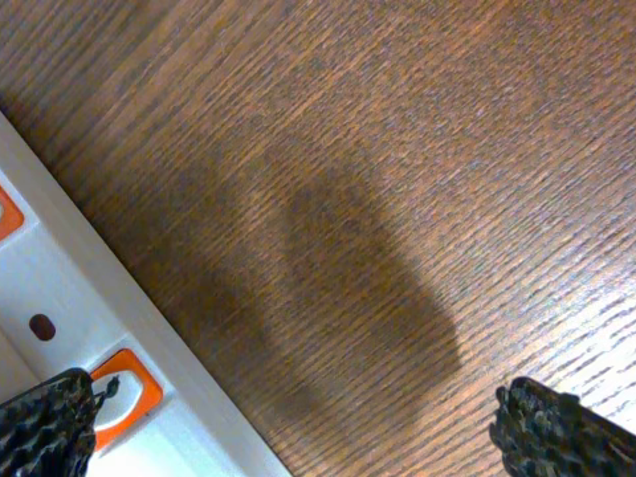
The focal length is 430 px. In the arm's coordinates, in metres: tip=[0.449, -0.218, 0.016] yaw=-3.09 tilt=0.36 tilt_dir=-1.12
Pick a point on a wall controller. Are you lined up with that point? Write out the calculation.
Wall controller: pixel (21, 298)
Going straight down, the gripper lands at: (314, 354)
Error right in the picture: about -0.067 m
Error up in the picture: about 0.018 m
Picture right, in the arm's axes = (cos(yaw), sin(yaw)) = (cos(-3.09), sin(-3.09)) = (-0.999, -0.052)
Picture up, in the arm's axes = (-sin(yaw), cos(yaw)) = (0.052, -0.999)
Move = error right * picture right + error up * picture up = -0.067 * (-0.999, -0.052) + 0.018 * (0.052, -0.999) = (0.068, -0.014) m
New position = tip + move = (0.449, -0.218) + (0.068, -0.014) = (0.517, -0.232) m
Distance to move = sqrt(0.068^2 + (-0.014)^2) = 0.069 m
Lined up (within 0.02 m)? 0.069 >= 0.02, so no
